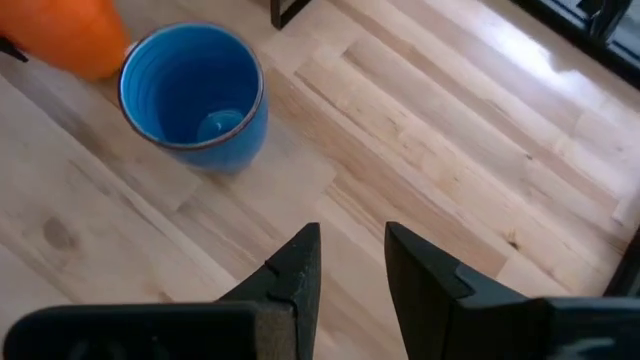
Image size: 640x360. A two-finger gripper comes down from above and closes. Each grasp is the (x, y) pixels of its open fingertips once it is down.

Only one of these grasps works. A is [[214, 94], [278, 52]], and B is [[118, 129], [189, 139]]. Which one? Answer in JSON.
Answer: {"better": "A", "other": "slips"}

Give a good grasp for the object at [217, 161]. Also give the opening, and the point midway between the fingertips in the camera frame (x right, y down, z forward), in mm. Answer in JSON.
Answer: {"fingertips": [[166, 172], [280, 100]], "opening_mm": 90, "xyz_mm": [-68, -32, 221]}

